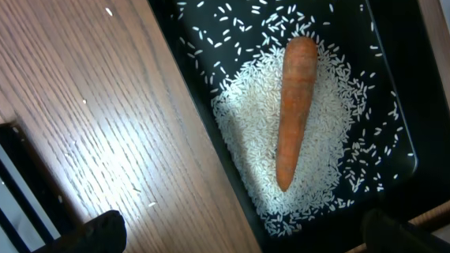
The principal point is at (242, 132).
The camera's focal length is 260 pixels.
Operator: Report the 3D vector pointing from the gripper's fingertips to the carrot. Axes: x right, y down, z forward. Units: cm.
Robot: [4.7, -9.3, 10.5]
